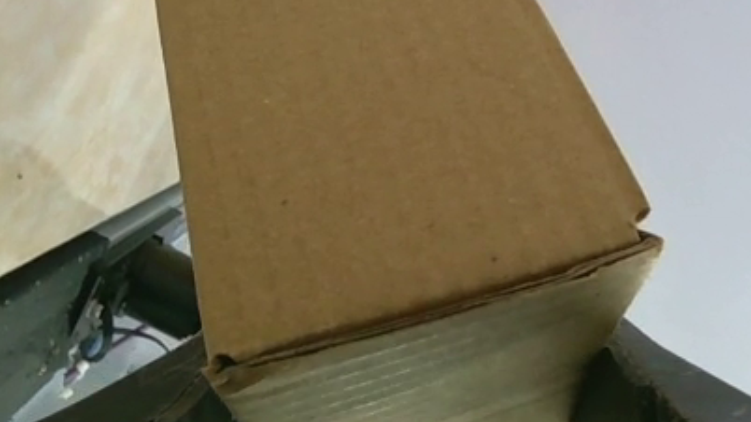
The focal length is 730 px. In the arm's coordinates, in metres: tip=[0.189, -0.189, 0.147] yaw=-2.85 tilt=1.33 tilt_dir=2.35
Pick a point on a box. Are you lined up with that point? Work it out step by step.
Box: at (417, 206)
Spot straight below the gripper: left of the picture
Offset right in the picture ≈ 0.034 m
Offset up in the picture ≈ 0.054 m
Picture right, in the arm's axes = (cos(yaw), sin(yaw)) = (cos(-2.85), sin(-2.85)) = (-0.958, -0.287)
Picture up, in the arm's axes = (-sin(yaw), cos(yaw)) = (0.287, -0.958)
Move = offset right × picture right + offset up × picture up = 0.034 × (-0.958, -0.287) + 0.054 × (0.287, -0.958) = (-0.017, -0.061) m
New position = tip + move = (0.189, -0.189) + (-0.017, -0.061) = (0.172, -0.250) m
Distance to move = √((-0.017)² + (-0.061)²) = 0.063 m
Lined up (within 0.02 m)? 0.063 ≥ 0.02, so no
